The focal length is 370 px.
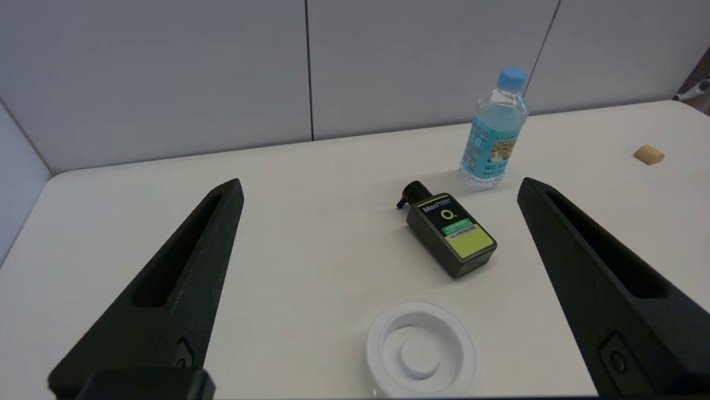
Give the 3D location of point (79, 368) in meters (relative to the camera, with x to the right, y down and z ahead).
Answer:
(-0.046, 0.028, 0.060)

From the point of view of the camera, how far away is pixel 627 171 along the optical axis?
601mm

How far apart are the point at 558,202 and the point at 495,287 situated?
0.354 meters

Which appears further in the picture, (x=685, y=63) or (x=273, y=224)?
(x=685, y=63)

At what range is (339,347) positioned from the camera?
1.220 ft

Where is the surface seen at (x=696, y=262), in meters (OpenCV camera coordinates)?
(0.440, 0.080, 0.463)

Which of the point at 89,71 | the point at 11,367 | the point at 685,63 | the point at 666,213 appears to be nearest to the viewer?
the point at 11,367

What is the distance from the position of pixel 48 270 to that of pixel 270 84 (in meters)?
0.370

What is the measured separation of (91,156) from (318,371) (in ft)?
1.583

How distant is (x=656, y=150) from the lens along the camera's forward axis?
0.611m

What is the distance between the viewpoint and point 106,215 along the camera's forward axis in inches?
19.65

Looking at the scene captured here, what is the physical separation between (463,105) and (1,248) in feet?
2.320

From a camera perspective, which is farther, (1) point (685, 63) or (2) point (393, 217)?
(1) point (685, 63)

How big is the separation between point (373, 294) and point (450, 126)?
0.393 metres

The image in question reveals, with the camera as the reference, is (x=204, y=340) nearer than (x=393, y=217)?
Yes

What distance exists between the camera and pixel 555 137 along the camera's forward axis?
2.187 ft

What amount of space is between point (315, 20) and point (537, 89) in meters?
0.438

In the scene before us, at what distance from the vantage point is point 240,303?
406 mm

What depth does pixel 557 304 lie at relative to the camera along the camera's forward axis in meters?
0.413

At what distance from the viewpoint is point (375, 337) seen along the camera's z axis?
1.134 ft

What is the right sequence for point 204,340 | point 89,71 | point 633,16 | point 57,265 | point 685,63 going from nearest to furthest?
point 204,340
point 57,265
point 89,71
point 633,16
point 685,63

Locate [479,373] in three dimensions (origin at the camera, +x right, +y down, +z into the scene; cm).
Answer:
(12.3, 17.1, 35.6)

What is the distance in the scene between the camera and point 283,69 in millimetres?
543
